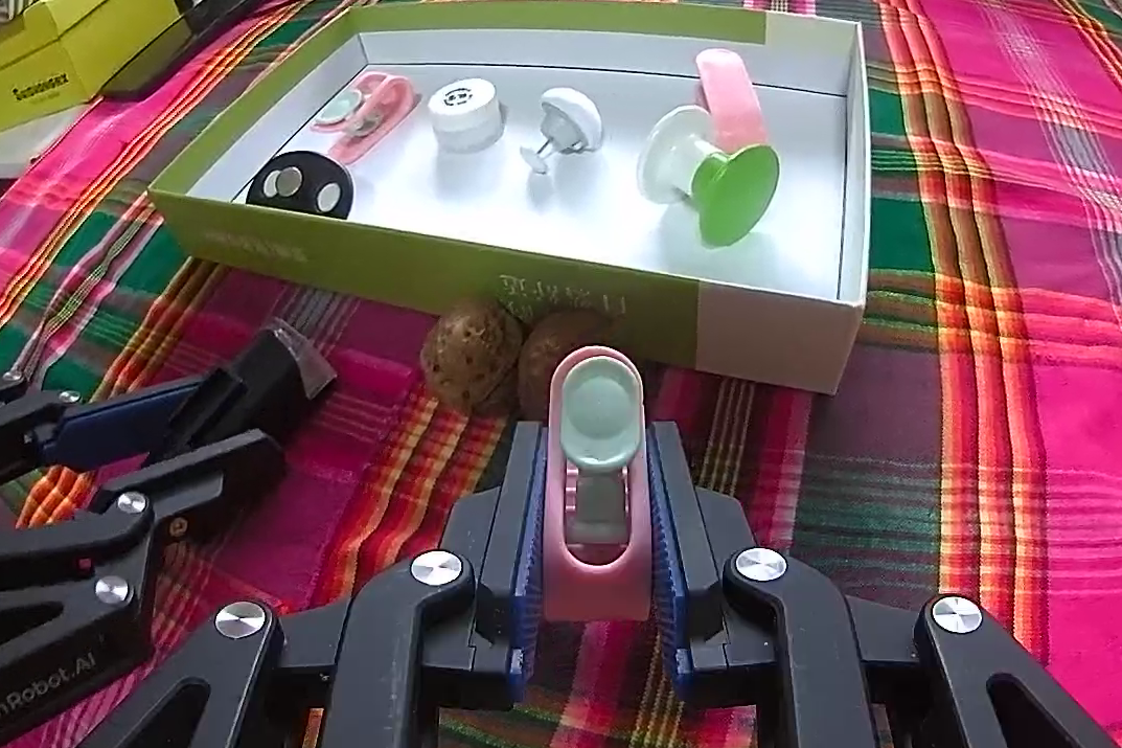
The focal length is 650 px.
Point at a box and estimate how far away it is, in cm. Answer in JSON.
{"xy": [636, 275], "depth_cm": 14.5}
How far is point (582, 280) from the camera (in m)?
0.152
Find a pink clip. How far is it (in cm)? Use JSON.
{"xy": [595, 578], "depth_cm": 9.8}
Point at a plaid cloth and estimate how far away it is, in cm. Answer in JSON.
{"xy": [1095, 417], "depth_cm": 13.6}
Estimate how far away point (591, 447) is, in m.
0.108
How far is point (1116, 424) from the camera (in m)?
0.133
